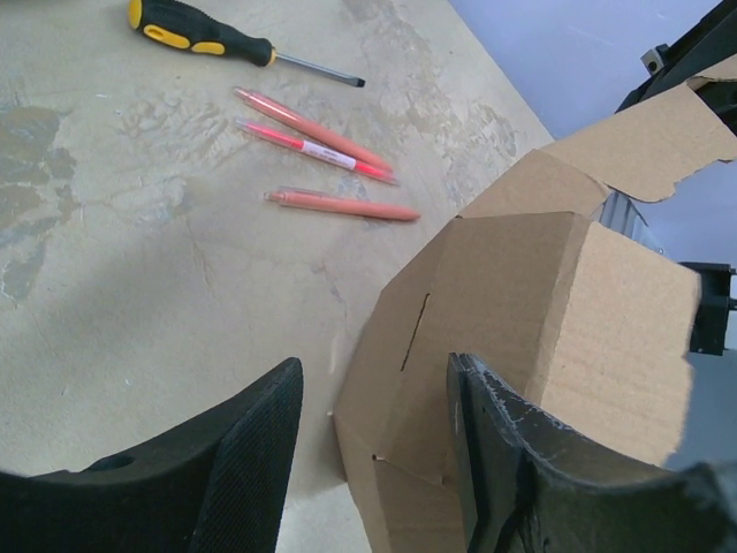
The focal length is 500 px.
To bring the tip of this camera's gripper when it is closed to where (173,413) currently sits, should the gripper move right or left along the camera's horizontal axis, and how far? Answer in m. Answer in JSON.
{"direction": "left", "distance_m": 0.114}

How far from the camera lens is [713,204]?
26.30 inches

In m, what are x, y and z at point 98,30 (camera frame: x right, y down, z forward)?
(-0.176, -0.161, 0.337)

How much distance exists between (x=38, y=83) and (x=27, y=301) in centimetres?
13.3

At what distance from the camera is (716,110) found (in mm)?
248

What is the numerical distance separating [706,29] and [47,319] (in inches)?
15.44

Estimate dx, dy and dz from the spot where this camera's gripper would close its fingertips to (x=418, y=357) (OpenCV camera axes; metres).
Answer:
(0.014, 0.004, 0.031)

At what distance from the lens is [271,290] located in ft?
1.138

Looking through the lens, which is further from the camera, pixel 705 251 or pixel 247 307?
pixel 705 251

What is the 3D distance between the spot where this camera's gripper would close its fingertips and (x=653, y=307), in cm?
8.9

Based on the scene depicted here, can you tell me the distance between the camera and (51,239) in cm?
28.2

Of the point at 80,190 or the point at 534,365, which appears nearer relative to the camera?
the point at 534,365

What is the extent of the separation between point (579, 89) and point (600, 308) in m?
0.615

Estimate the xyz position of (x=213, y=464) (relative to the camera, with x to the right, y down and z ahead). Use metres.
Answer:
(-0.025, 0.031, 0.082)

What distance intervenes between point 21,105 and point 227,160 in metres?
0.118

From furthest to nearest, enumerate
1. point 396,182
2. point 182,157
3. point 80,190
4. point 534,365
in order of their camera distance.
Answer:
1. point 396,182
2. point 182,157
3. point 80,190
4. point 534,365

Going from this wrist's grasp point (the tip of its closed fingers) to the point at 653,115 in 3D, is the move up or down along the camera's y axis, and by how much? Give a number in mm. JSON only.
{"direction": "up", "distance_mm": 96}

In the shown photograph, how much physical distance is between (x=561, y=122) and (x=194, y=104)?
53.5 cm

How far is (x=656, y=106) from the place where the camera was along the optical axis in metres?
0.209

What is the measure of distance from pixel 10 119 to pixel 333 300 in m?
0.219

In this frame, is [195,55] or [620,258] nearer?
[620,258]

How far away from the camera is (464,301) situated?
0.170m

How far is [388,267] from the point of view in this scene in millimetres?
415

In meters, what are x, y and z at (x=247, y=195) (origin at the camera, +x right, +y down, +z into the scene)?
(-0.085, -0.058, 0.360)

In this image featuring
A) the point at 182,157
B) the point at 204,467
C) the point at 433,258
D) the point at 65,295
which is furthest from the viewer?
the point at 182,157

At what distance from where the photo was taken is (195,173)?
343 millimetres

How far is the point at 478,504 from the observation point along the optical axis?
0.114 m
